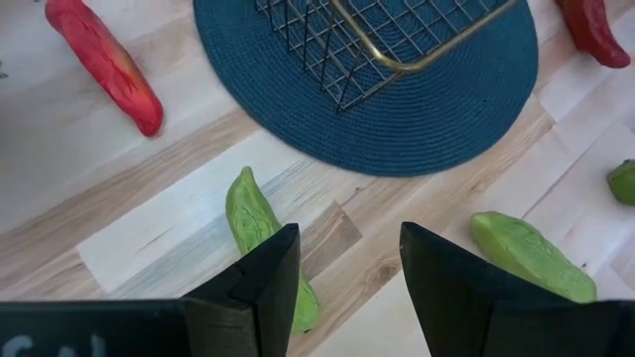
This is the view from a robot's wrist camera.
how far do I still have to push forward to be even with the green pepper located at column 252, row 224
About 4.4 inches.

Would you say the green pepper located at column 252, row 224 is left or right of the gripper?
Going by the photo, left.

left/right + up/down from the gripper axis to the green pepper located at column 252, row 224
Shift 2.3 inches left and 2.1 inches down.

